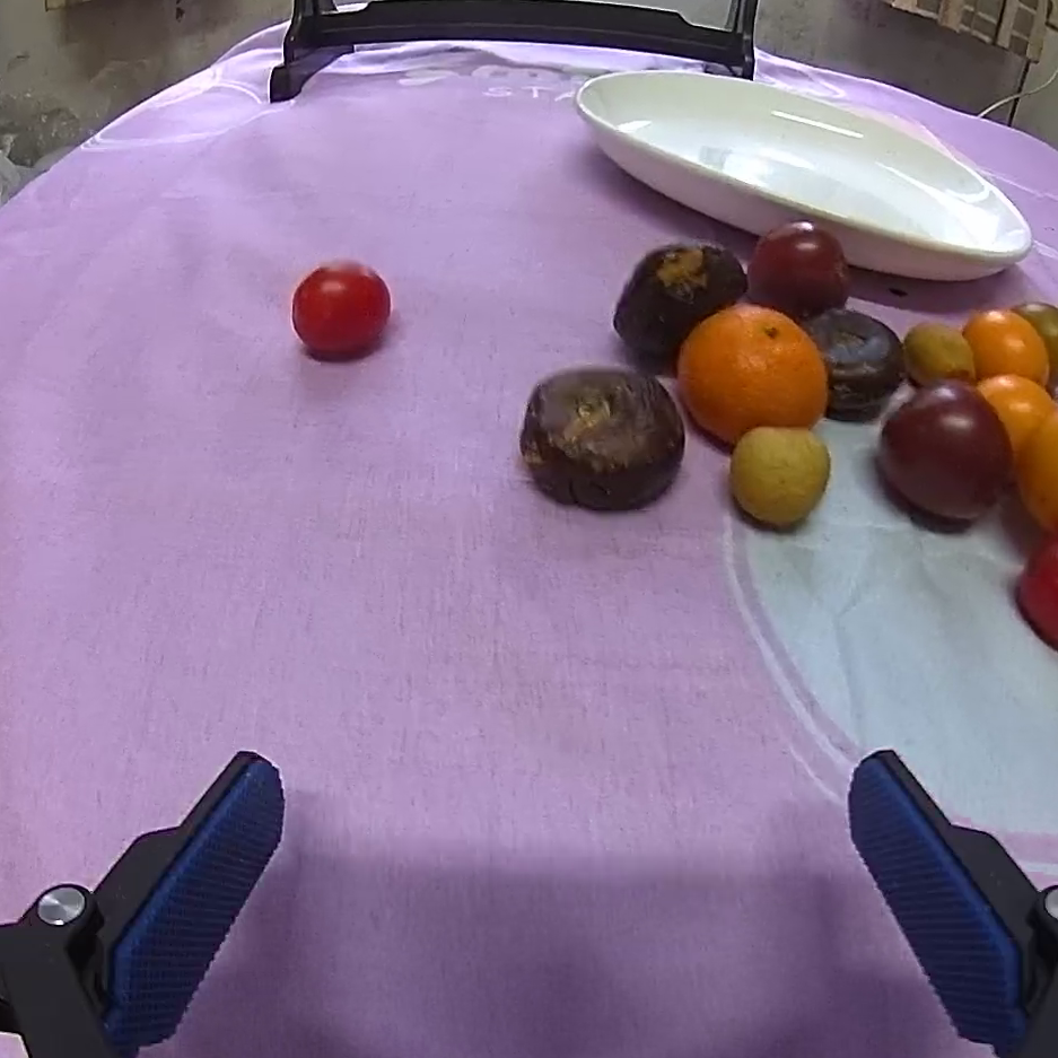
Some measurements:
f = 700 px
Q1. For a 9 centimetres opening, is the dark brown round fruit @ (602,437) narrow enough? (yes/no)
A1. Yes

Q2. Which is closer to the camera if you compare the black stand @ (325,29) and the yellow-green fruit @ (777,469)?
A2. the yellow-green fruit

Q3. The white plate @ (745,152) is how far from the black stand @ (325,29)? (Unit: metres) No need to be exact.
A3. I'd say 0.36 metres.

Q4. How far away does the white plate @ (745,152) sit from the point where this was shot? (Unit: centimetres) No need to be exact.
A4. It's 34 centimetres away.

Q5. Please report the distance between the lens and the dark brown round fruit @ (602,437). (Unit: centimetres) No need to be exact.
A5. That's 17 centimetres.

